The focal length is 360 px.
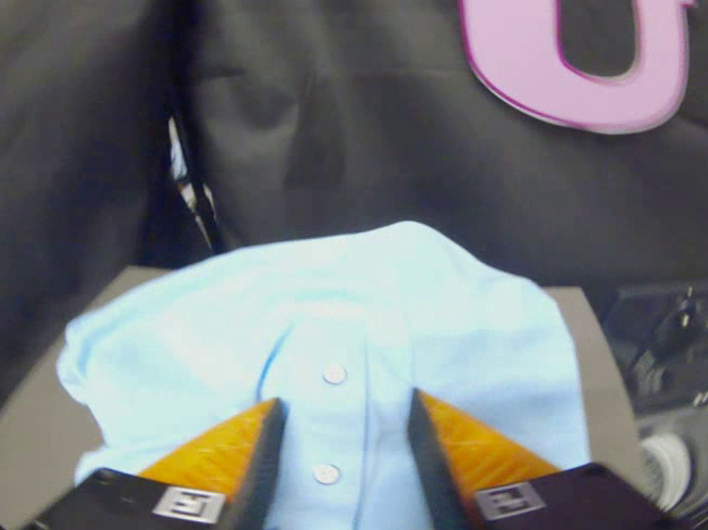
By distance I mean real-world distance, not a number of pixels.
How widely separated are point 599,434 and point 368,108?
400 millimetres

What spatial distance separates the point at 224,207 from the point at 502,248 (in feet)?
1.240

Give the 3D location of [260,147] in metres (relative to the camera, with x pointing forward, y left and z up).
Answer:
(0.363, 0.103, 0.149)

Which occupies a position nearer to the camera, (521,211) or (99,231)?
(99,231)

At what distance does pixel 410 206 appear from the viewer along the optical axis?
46.3 centimetres

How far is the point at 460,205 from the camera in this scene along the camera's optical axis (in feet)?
1.454

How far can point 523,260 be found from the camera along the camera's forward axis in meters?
0.472

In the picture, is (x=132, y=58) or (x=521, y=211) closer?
(x=132, y=58)

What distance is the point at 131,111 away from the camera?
0.229 meters

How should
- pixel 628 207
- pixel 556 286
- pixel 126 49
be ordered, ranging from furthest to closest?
pixel 556 286 → pixel 628 207 → pixel 126 49

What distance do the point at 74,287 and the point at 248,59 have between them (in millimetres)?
293

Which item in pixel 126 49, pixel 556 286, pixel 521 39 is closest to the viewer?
pixel 126 49

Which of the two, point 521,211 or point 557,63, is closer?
point 557,63

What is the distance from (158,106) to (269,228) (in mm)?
227

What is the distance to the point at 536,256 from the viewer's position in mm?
462

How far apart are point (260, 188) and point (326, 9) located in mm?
249

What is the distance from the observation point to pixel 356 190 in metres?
0.443

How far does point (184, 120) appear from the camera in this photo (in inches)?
12.96

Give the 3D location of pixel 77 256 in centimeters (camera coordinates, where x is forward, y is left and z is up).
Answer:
(22.2, 22.1, 0.8)

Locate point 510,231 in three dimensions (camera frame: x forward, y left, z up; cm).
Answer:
(44.9, -21.2, 5.2)

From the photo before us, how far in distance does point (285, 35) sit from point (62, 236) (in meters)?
0.296

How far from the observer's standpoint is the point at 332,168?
41.4 centimetres

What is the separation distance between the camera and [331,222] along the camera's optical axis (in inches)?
18.10
